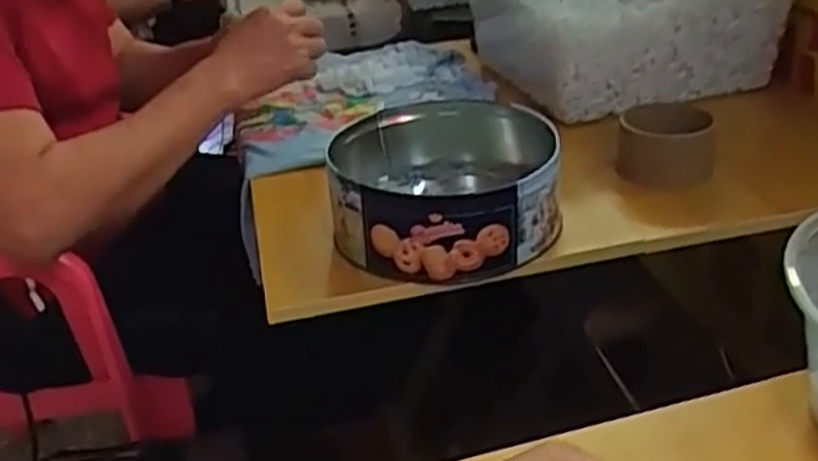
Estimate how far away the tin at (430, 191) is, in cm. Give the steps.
Endpoints: (329, 191), (557, 191)
Real size ≈ 18.9 cm
Size in the image = 557 - 329 = 228 px
Focal length ≈ 850 px
Distance = focal length * real size / size in the image = 850 * 18.9 / 228 = 70.5 cm
